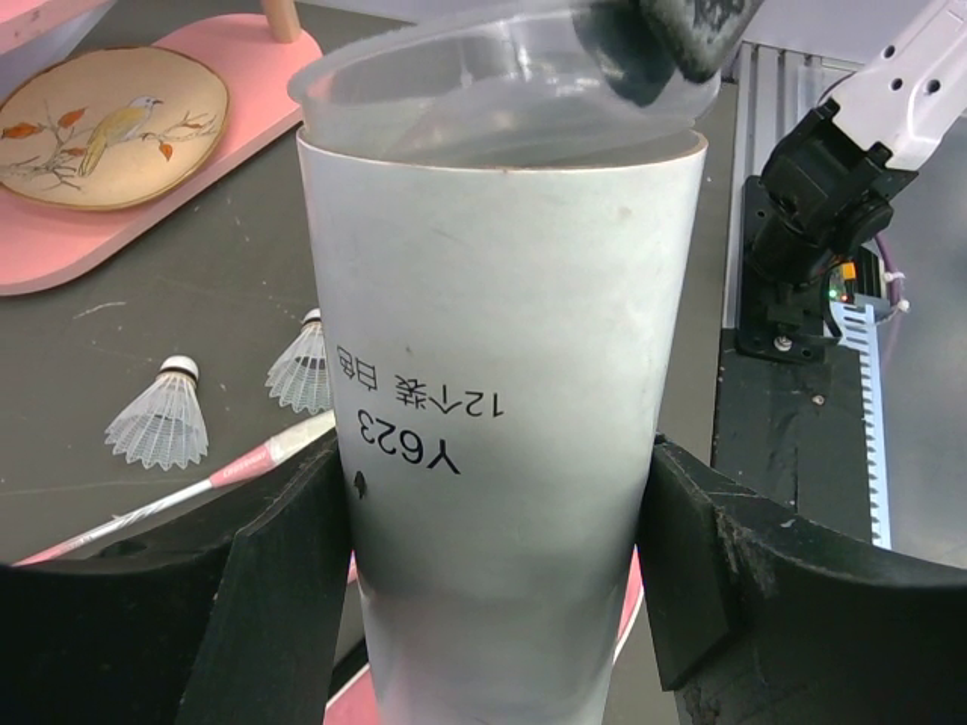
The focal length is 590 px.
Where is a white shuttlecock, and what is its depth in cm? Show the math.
Position in the image: (159, 431)
Edge pixels: (140, 396), (206, 454)
Apparent size = √((206 - 140)² + (454 - 396)²) = 88 px
Real size ≈ 5.8 cm
Depth = focal length × real size / apparent size = 590 × 5.8 / 88 = 38.9 cm
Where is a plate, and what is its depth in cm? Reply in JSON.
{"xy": [112, 127], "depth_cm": 51.8}
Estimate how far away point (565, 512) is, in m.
0.097
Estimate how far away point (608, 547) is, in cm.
10.9
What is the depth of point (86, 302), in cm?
48.0
